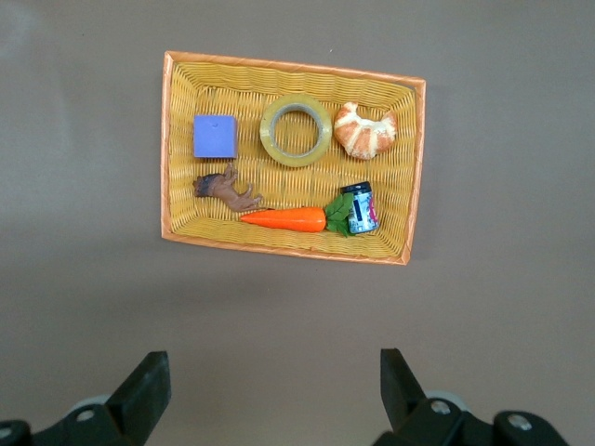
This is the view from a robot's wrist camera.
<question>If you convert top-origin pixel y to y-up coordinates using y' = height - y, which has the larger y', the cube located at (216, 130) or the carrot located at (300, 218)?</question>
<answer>the cube</answer>
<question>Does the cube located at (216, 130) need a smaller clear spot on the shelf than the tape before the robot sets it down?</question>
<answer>yes</answer>
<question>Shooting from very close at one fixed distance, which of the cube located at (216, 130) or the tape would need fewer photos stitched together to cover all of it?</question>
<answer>the cube</answer>
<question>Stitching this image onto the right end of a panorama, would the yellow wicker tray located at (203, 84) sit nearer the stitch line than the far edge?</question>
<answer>yes</answer>
